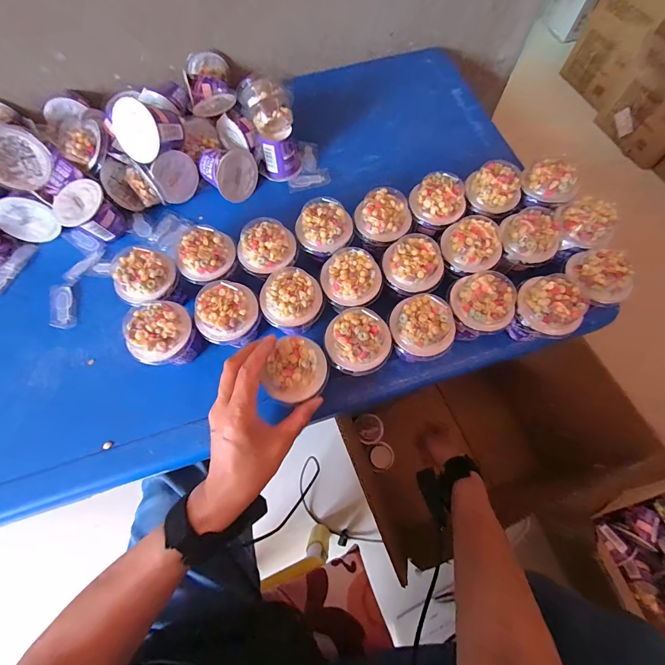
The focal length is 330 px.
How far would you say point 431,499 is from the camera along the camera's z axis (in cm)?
50.1

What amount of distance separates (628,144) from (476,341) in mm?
1363

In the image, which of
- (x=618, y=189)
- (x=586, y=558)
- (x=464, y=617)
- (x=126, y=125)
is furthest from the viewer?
(x=618, y=189)

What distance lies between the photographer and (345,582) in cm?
47.7

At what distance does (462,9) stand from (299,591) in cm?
100.7

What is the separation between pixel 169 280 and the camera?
38.4 cm

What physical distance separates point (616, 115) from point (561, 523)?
1.364 meters

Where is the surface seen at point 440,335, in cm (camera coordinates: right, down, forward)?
(11.0, 0.3, 33.8)

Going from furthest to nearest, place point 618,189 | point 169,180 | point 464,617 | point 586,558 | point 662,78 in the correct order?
point 618,189 → point 662,78 → point 586,558 → point 169,180 → point 464,617

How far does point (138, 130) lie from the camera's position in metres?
0.412

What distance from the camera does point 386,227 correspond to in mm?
389

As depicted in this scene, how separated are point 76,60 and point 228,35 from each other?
0.239m

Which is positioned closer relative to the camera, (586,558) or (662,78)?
(586,558)

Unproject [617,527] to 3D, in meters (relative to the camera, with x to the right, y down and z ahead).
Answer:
(0.523, 0.358, 0.606)

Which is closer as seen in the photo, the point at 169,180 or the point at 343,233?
the point at 343,233

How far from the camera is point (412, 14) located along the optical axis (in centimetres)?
57.2

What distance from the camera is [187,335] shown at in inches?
14.14

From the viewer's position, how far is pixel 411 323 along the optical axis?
13.33 inches

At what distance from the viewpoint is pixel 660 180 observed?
1.136m

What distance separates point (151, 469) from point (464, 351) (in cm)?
39.2

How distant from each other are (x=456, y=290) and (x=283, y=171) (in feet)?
1.060

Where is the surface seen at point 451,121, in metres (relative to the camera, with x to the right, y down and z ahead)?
(0.195, -0.346, 0.542)

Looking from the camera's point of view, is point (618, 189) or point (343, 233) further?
point (618, 189)
